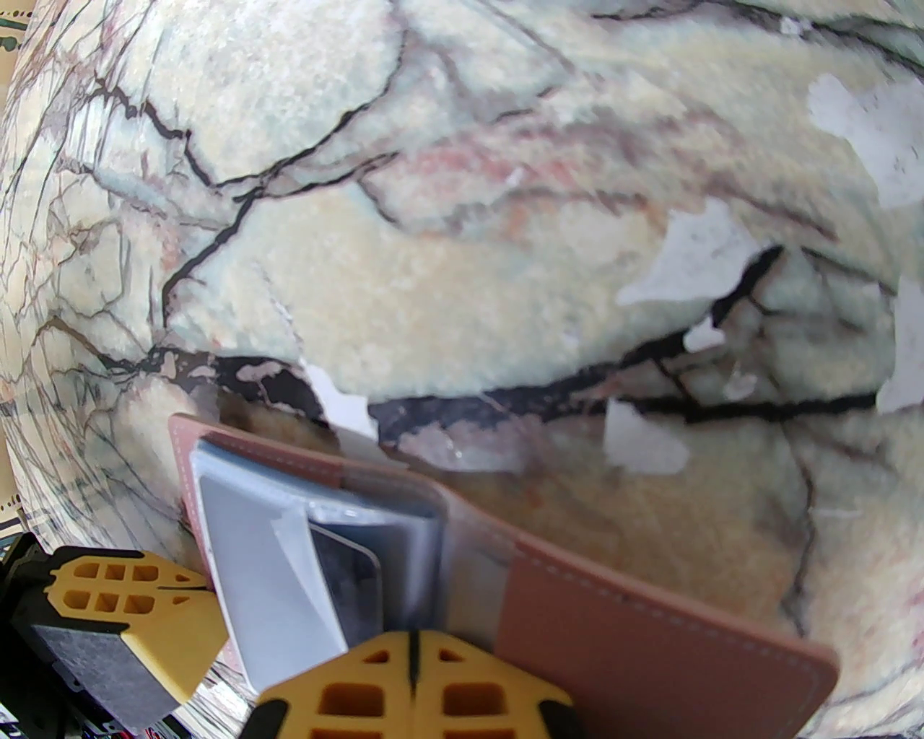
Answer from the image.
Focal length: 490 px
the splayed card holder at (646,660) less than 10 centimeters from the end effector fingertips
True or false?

true

